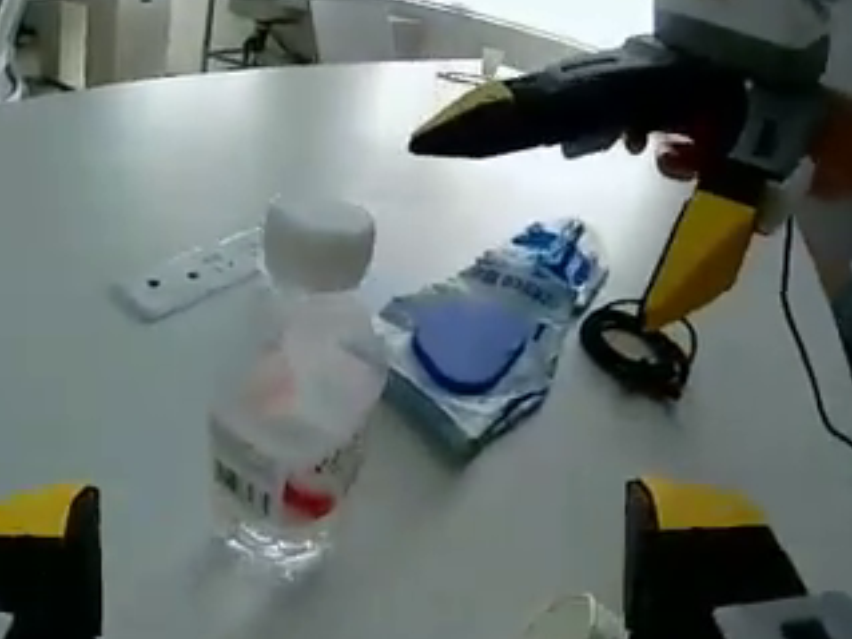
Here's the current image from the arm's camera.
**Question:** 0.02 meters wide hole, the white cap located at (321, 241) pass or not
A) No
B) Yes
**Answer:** A

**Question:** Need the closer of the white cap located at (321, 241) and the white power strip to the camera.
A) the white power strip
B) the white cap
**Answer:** B

